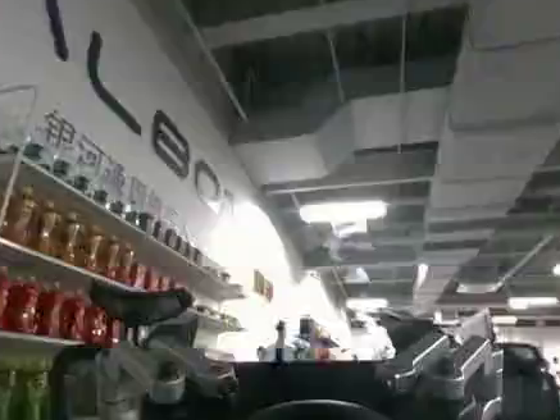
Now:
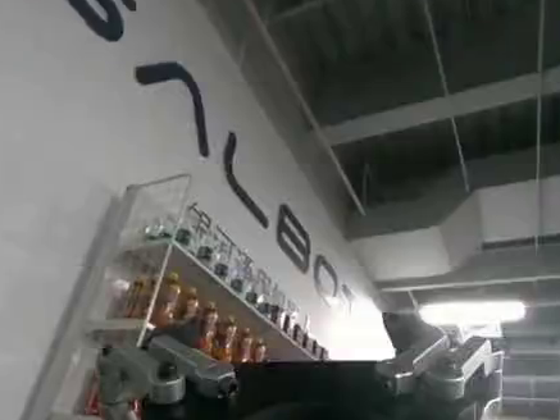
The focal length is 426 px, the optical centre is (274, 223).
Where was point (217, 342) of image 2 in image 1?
[81, 251]
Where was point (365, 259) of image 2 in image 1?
[248, 163]
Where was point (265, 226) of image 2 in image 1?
[139, 133]
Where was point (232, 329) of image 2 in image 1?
[97, 239]
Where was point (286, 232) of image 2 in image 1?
[162, 139]
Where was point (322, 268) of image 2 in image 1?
[202, 173]
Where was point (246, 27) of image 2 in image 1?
out of view
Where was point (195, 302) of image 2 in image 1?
[53, 215]
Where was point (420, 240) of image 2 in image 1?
[299, 148]
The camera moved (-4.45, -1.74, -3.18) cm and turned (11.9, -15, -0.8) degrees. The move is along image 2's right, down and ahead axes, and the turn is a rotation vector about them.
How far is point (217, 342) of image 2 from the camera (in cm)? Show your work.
Same point in image 1: (81, 251)
Lens distortion: small
Corrected for the turn = (81, 251) rotated by (-11.9, 15, 0.8) degrees = (199, 335)
Disparity in x = 199 - 217 = -18 px
Pixels from centre = 199 - 274 = -75 px
Depth = (focal length · move right - pixels from centre · move ahead) / disparity = (426 · (-4.45) - (-75) · (-3.18)) / (-18) = (-1895.7 - 238.5) / (-18) = -2134.2 / (-18) = 118.6 cm
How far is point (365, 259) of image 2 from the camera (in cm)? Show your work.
Same point in image 1: (248, 163)
Lens distortion: small
Corrected for the turn = (248, 163) rotated by (-11.9, 15, 0.8) degrees = (361, 253)
Disparity in y = 253 - 259 = -6 px, too small to triangulate
Estimated depth ≈ 295.4 cm
